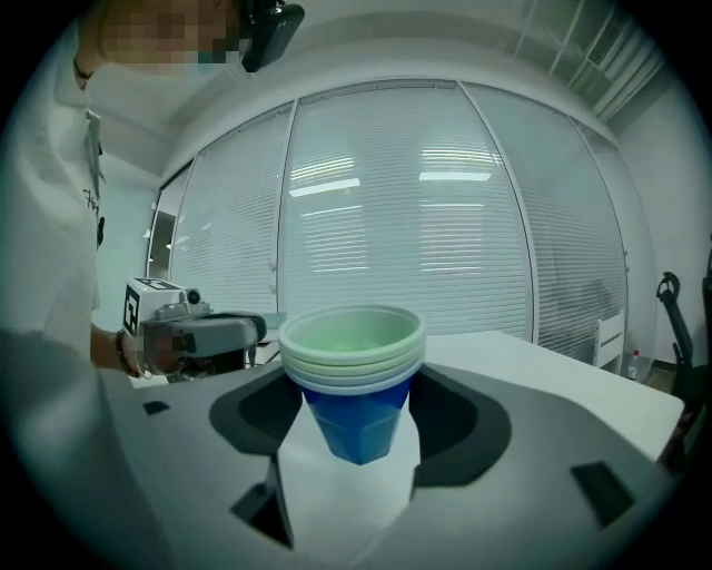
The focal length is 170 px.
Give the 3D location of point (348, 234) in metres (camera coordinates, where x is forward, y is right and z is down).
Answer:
(0.656, -0.032, -0.176)

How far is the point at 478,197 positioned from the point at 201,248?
1.511m

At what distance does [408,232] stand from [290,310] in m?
0.573

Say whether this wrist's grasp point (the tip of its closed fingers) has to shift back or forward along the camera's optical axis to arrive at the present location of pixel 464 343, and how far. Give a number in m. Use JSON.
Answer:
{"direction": "forward", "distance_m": 0.341}

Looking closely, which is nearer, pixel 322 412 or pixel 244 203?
pixel 322 412

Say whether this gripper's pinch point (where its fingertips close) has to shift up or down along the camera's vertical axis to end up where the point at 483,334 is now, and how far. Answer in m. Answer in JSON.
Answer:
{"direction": "down", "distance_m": 0.148}

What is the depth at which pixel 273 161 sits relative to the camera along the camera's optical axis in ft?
2.530

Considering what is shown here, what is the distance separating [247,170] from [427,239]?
107.7 cm

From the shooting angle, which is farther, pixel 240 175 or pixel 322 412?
pixel 240 175

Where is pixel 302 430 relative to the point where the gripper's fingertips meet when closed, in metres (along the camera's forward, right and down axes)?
(0.076, -0.070, 0.162)

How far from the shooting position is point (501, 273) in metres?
0.534

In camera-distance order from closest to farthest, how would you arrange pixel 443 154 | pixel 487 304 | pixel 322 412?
pixel 322 412 < pixel 487 304 < pixel 443 154

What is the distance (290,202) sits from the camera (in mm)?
720

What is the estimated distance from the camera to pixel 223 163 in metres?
0.875

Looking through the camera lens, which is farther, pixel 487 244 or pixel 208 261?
pixel 208 261

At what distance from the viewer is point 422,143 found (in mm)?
629

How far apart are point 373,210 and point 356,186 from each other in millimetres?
142

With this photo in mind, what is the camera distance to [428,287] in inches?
23.07

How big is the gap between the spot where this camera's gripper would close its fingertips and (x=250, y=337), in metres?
0.089

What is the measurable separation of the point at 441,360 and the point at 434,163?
76.1 centimetres

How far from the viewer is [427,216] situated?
60.5 centimetres

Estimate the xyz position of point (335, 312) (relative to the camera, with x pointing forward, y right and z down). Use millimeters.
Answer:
(98, -13, 20)

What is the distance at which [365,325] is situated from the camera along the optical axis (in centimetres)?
9.7

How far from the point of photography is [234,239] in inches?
30.32

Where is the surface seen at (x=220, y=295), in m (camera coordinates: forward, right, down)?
(0.760, -0.734, 0.093)

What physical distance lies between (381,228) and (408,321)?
1.953ft

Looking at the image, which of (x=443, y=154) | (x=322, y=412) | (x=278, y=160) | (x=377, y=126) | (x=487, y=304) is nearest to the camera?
(x=322, y=412)
